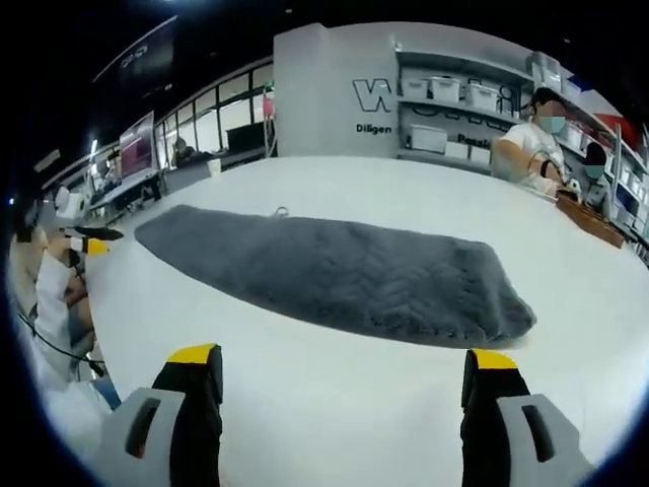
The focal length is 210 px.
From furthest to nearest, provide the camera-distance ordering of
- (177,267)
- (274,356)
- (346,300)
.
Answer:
(177,267) → (346,300) → (274,356)

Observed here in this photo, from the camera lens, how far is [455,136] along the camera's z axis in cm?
205.2

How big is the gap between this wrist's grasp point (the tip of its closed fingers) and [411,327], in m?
0.06

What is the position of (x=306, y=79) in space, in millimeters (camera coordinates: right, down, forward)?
(-400, -2345, 2189)

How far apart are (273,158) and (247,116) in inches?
131.19

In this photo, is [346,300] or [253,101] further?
[253,101]

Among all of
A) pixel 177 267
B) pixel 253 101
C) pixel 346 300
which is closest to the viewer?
pixel 346 300

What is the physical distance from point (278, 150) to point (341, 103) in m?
1.13

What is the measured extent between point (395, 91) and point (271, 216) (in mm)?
2671

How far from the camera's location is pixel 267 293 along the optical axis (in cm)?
20.6

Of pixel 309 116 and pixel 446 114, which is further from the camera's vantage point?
pixel 309 116

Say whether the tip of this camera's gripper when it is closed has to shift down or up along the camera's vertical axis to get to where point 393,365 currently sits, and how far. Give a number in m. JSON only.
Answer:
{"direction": "down", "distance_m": 0.029}

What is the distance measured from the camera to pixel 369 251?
0.26 metres

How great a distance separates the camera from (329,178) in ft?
2.09

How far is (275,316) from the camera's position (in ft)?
0.62

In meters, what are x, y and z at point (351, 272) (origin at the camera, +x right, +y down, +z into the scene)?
(0.016, 0.021, 0.228)

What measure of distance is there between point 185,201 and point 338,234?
595 mm

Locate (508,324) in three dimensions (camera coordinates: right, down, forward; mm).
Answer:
(160, 67, 144)

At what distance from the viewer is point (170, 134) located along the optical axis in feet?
13.83

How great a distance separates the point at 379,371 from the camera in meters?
0.14

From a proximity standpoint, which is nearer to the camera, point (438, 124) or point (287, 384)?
point (287, 384)

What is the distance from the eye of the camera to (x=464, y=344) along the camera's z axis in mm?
145

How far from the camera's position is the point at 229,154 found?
8.085 ft

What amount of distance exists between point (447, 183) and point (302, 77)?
2.79 meters

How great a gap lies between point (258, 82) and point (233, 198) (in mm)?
4099

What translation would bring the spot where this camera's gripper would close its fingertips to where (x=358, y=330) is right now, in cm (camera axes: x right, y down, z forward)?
(0.7, 0.9, 4.2)

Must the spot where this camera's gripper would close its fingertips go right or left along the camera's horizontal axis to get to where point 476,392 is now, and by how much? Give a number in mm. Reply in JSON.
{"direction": "right", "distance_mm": 48}
